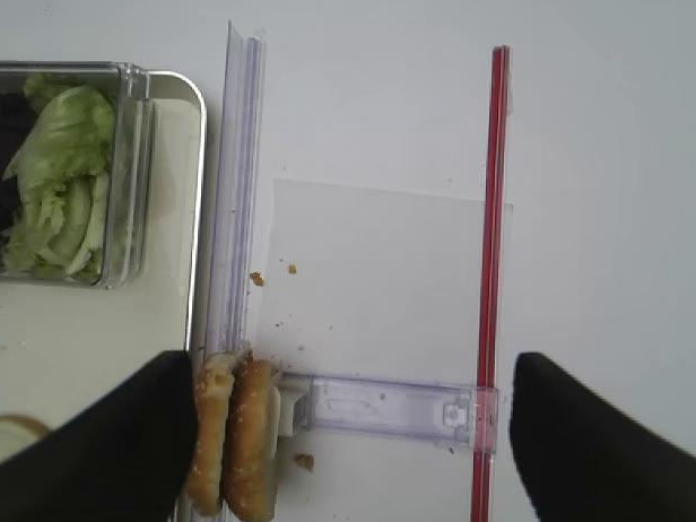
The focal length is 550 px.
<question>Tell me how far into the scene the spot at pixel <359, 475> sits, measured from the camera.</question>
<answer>35.4 cm.</answer>
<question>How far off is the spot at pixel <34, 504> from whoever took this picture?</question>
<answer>6.8 cm.</answer>
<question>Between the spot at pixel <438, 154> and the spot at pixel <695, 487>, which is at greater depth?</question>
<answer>The spot at pixel <438, 154>.</answer>
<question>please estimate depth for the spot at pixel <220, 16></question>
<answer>37.7 cm.</answer>
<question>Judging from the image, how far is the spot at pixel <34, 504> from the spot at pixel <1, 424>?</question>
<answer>36.9 cm.</answer>
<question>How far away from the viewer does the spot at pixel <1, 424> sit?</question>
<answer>37.3 cm.</answer>
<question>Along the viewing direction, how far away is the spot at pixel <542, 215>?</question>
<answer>34.6 cm.</answer>
